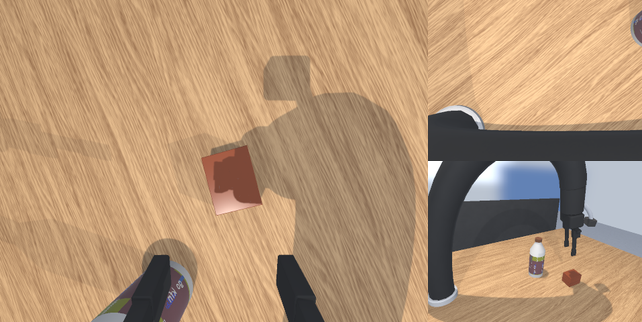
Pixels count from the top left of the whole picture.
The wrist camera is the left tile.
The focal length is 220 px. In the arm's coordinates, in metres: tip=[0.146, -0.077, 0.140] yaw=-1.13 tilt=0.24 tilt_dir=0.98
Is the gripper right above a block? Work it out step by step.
Block: at (232, 181)
Where the gripper would land: (240, 211)
Offset right in the image ≈ -0.006 m
Offset up in the image ≈ 0.037 m
Image right, in the arm's axes = (cos(yaw), sin(yaw)) = (cos(-1.13), sin(-1.13)) = (0.427, -0.904)
Image up, in the arm's axes = (-sin(yaw), cos(yaw)) = (0.904, 0.427)
Move = offset right × image right + offset up × image up = -0.006 × (0.427, -0.904) + 0.037 × (0.904, 0.427) = (0.031, 0.021) m
Target = tip + move = (0.146, -0.077) + (0.031, 0.021) = (0.177, -0.056) m
Length of the move = √(0.031² + 0.021²) = 0.037 m
Lined up (within 0.02 m)? 0.037 ≥ 0.02, so no
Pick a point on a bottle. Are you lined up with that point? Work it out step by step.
Bottle: at (114, 314)
Where the gripper would land: (240, 211)
Offset right in the image ≈ -0.092 m
Offset up in the image ≈ -0.065 m
Image right, in the arm's axes = (cos(yaw), sin(yaw)) = (cos(-1.13), sin(-1.13)) = (0.427, -0.904)
Image up, in the arm's axes = (-sin(yaw), cos(yaw)) = (0.904, 0.427)
Move = offset right × image right + offset up × image up = -0.092 × (0.427, -0.904) + (-0.065) × (0.904, 0.427) = (-0.098, 0.055) m
Target = tip + move = (0.146, -0.077) + (-0.098, 0.055) = (0.048, -0.022) m
Length of the move = √((-0.098)² + 0.055²) = 0.112 m
Lined up (within 0.02 m)? 0.112 ≥ 0.02, so no
